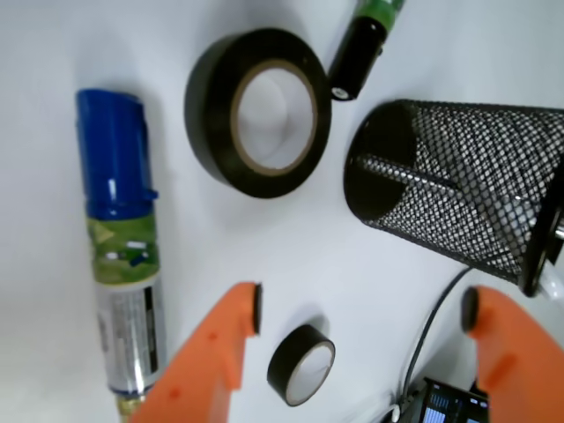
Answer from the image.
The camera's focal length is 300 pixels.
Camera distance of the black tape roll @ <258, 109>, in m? About 0.127 meters
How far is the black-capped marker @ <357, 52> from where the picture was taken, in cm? About 13.9 centimeters
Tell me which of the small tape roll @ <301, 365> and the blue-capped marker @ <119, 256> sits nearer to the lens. The blue-capped marker
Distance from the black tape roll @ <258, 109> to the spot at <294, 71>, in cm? About 2.2 centimeters
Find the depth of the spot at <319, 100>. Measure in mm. About 129 millimeters
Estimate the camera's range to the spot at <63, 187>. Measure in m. About 0.091 meters
